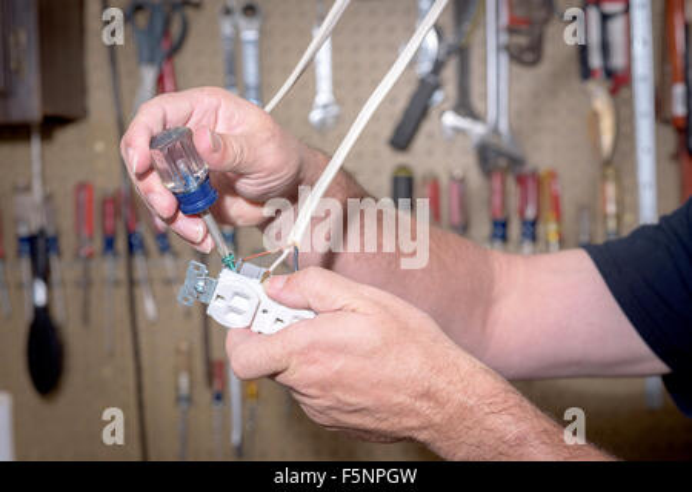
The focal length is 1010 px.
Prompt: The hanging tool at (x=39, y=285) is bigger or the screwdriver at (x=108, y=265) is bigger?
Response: The hanging tool

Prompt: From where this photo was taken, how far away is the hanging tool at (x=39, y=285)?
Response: 1.21 m

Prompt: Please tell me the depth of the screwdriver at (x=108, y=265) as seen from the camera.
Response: 1.23 m

